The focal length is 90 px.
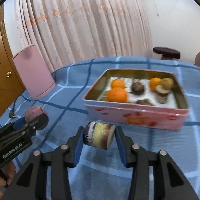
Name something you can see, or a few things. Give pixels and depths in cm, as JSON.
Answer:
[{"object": "pink tin", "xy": [135, 117], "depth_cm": 14.6}, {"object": "stool", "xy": [166, 52], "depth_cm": 127.4}]

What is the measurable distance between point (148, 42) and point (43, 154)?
2.506 metres

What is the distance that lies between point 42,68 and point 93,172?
39.7cm

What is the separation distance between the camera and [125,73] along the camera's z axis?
0.264 meters

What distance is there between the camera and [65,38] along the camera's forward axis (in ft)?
2.689

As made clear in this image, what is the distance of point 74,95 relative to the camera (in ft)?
0.940

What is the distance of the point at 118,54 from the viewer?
1.354m

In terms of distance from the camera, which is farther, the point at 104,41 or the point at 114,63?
the point at 104,41

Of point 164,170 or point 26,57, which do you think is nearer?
point 164,170

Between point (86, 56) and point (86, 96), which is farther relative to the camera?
point (86, 56)

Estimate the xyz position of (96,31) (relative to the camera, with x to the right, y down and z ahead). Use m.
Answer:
(-0.045, -0.912, 1.005)

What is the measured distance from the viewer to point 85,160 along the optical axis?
129mm

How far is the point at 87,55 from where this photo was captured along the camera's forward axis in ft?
3.697

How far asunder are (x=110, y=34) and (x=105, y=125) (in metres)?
1.442

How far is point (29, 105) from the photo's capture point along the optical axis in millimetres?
320

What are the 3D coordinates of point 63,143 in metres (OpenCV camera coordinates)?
(-0.072, 0.085, 0.161)

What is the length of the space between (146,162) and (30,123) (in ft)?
0.510

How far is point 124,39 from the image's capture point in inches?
52.81
